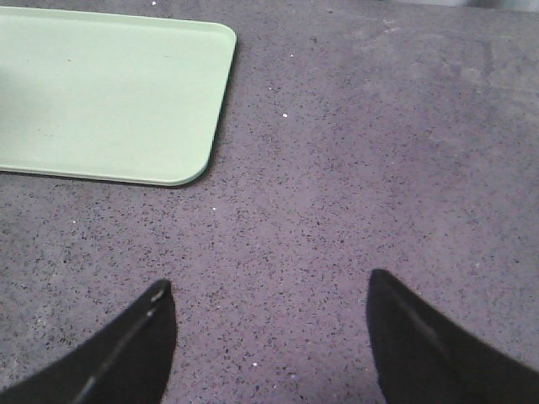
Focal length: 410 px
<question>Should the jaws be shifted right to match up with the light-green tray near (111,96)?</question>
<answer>No</answer>
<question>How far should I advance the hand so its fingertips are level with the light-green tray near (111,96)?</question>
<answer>370 mm</answer>
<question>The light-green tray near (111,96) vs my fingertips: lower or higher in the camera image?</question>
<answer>Higher</answer>
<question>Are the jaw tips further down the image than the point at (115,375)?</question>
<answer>No</answer>
